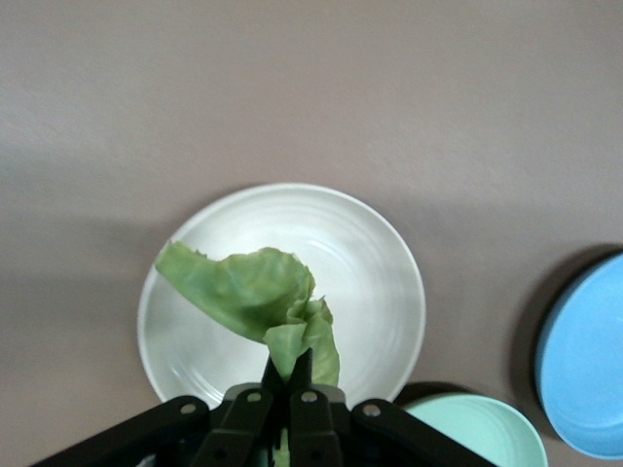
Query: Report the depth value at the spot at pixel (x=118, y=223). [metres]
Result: 0.253 metres
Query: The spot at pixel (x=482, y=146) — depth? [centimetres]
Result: 29.4 centimetres
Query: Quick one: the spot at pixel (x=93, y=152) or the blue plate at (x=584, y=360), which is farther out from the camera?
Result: the blue plate at (x=584, y=360)
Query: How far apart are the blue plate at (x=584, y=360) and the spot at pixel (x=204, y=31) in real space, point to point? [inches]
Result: 16.0 inches
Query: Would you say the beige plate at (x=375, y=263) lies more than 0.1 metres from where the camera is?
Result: yes
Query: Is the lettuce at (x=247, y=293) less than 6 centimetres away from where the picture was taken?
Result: no
